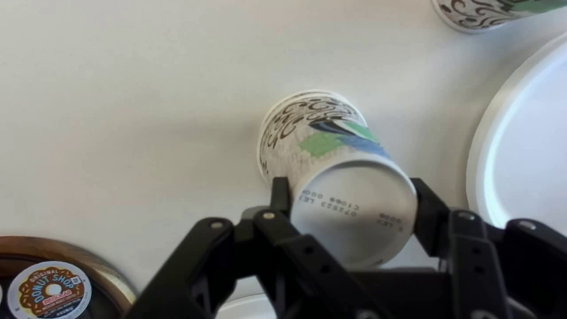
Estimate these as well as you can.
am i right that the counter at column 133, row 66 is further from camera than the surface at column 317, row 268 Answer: Yes
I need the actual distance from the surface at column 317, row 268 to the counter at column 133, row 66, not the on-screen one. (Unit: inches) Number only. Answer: 8.7
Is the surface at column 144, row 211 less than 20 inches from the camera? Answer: Yes
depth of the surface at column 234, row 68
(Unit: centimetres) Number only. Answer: 24.8
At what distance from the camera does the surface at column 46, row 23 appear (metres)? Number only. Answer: 0.228
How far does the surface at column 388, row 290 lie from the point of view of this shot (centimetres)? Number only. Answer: 8.8
